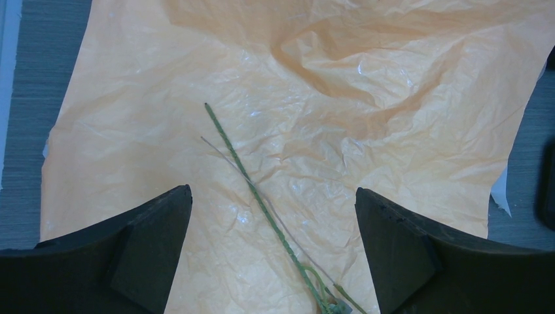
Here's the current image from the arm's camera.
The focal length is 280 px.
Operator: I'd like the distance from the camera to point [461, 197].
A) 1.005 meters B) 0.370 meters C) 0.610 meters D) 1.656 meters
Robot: B
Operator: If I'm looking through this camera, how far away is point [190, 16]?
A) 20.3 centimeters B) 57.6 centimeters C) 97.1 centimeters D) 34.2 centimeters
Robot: D
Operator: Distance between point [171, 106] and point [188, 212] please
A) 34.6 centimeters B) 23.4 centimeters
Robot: B
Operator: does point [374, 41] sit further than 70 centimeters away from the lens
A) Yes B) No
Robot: B
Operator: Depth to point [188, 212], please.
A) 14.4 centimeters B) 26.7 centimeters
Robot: A
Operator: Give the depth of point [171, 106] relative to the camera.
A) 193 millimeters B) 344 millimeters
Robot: B
